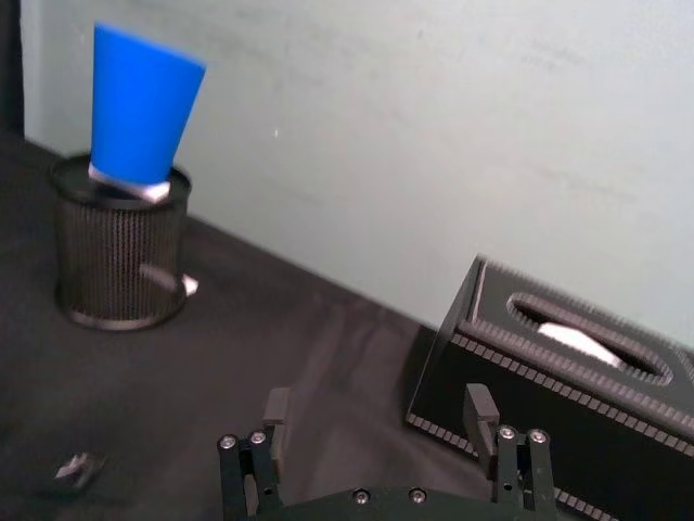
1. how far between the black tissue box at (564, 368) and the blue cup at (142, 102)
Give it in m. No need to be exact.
0.29 metres
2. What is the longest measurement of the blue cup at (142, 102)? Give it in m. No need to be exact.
0.09 metres
